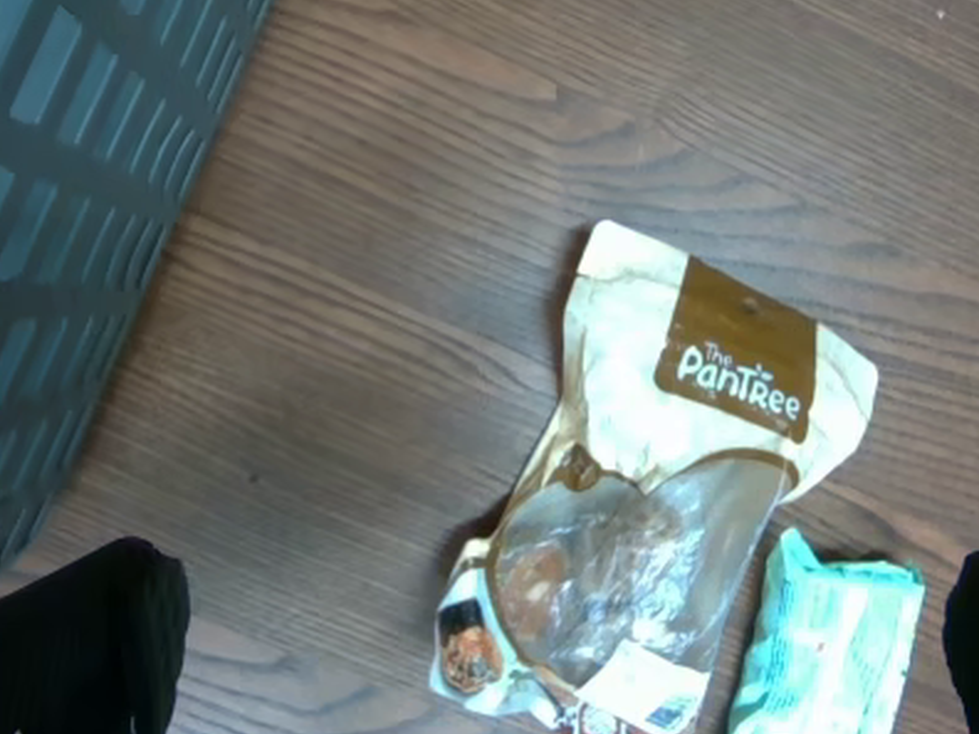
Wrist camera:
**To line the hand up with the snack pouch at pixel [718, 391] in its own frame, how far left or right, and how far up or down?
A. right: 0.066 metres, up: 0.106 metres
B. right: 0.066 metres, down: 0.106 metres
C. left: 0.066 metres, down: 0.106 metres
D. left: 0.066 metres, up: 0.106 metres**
B

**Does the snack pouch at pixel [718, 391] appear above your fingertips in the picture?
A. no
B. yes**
B

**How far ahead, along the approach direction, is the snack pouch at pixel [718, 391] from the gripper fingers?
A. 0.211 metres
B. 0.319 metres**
A

